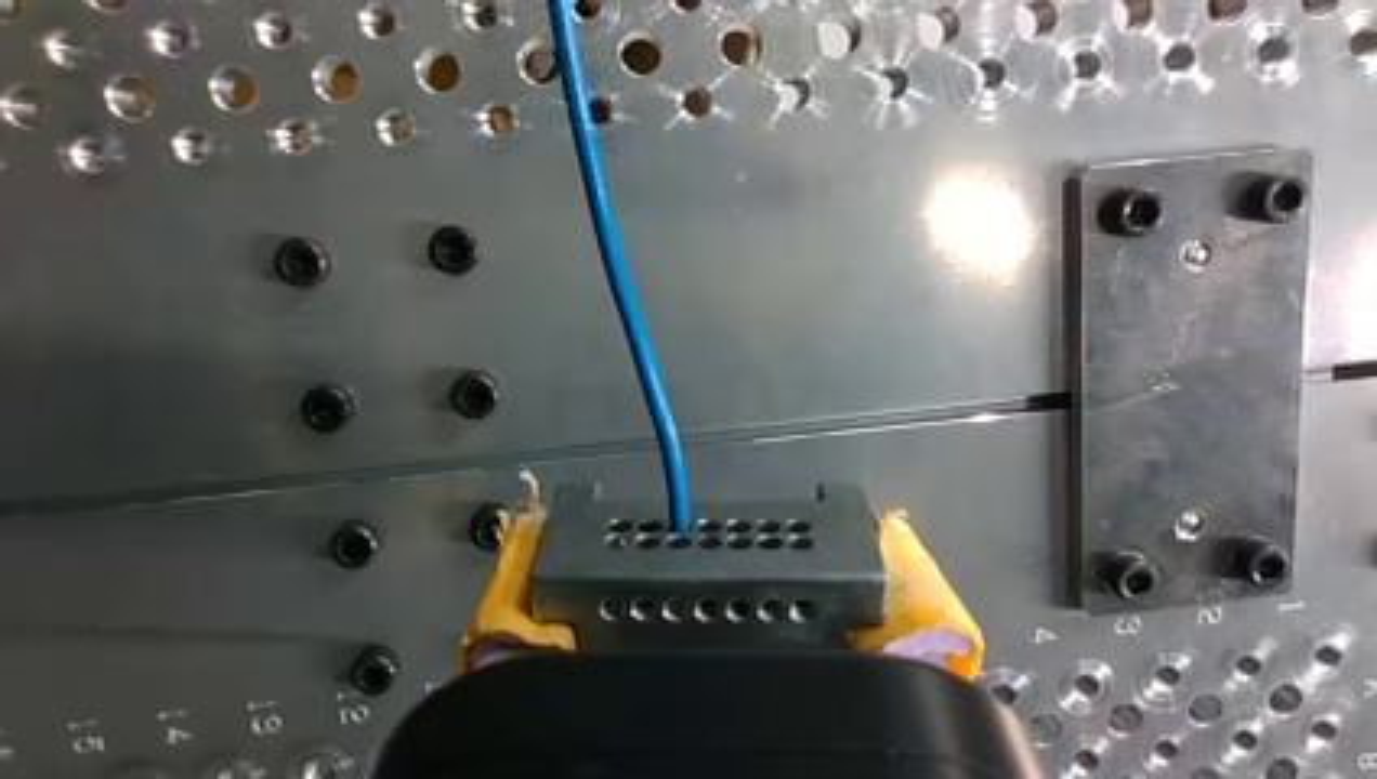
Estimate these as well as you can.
What's the real length of the black bolted plate, longest dimension? No need to be exact.
Answer:
close to 10 centimeters
Grasp planning: width of the black bolted plate? No need to be exact.
Answer:
Looks like 5 centimeters.
How far off is the black bolted plate from whoever took this picture? No need to be exact.
Answer:
About 21 centimeters from the camera.
